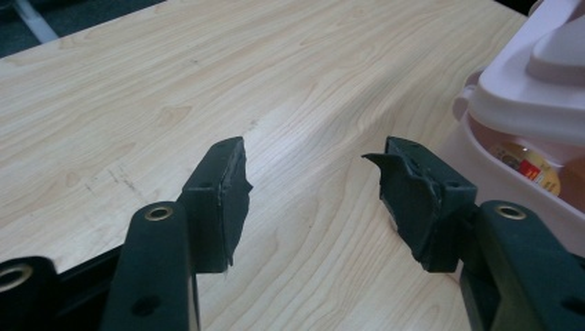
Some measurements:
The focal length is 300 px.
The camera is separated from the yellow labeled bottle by 29cm.
